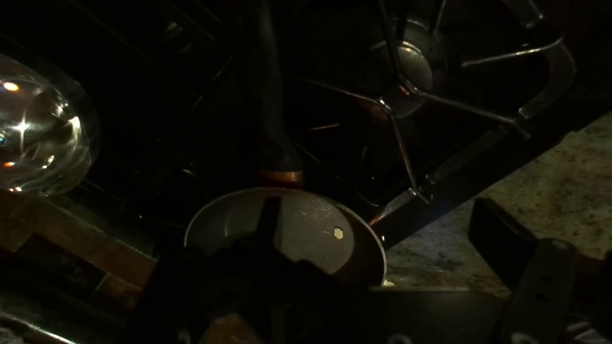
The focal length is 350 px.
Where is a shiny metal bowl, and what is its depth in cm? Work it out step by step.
Pixel: (43, 134)
Endpoints: (49, 65), (49, 194)
Size in the image = 194 − 65 = 129 px
Actual size ≈ 10.6 cm
Depth = focal length × actual size / size in the image = 350 × 10.6 / 129 = 28.8 cm
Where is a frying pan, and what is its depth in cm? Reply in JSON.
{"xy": [315, 227], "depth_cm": 36.5}
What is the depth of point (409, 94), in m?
0.28
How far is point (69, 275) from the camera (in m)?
0.44
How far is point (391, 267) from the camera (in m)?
0.49
